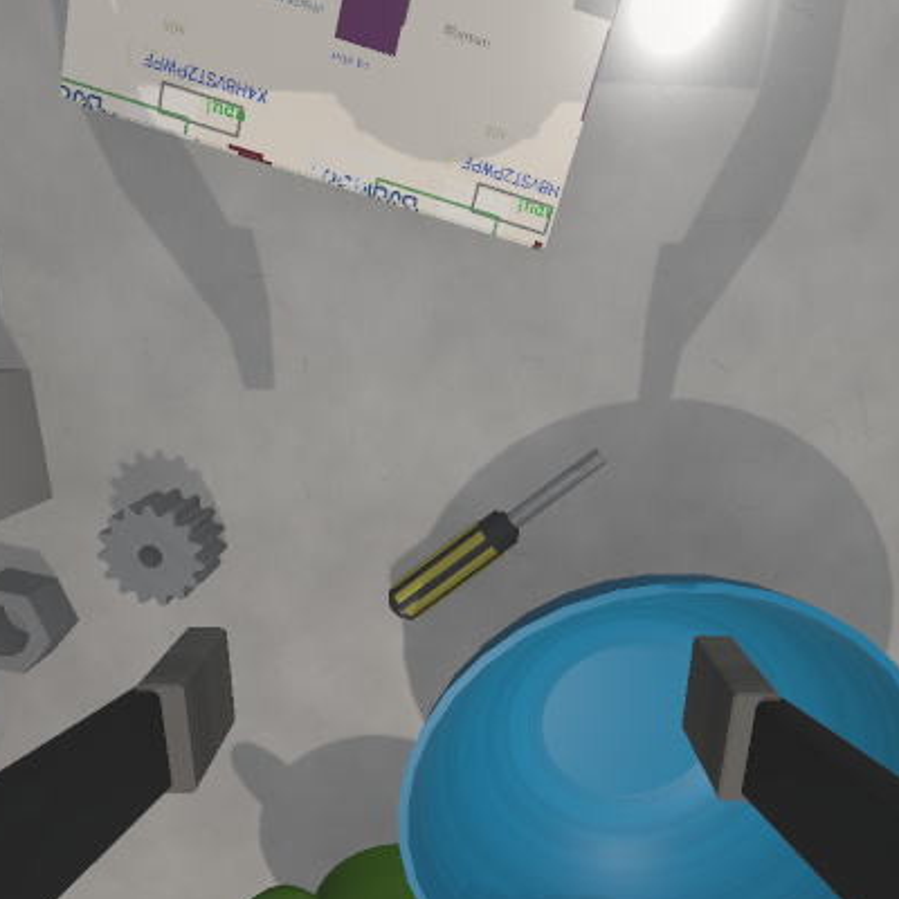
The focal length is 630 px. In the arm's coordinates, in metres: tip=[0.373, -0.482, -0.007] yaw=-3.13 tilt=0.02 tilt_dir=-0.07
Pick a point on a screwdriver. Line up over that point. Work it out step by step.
Screwdriver: at (479, 547)
Where the gripper would land: (466, 558)
Error right in the image ~ 0.004 m
Error up in the image ~ 0.004 m
Image right, in the arm's axes = (cos(yaw), sin(yaw)) = (cos(-3.13), sin(-3.13)) = (-1.000, -0.012)
Image up, in the arm's axes = (-sin(yaw), cos(yaw)) = (0.012, -1.000)
Move = error right * image right + error up * image up = 0.004 * (-1.000, -0.012) + 0.004 * (0.012, -1.000) = (-0.004, -0.004) m
Target = tip + move = (0.373, -0.482) + (-0.004, -0.004) = (0.369, -0.486) m
Length of the move = sqrt((-0.004)**2 + (-0.004)**2) = 0.006 m
Lined up before moving (within 0.02 m)? 0.006 < 0.02, so yes
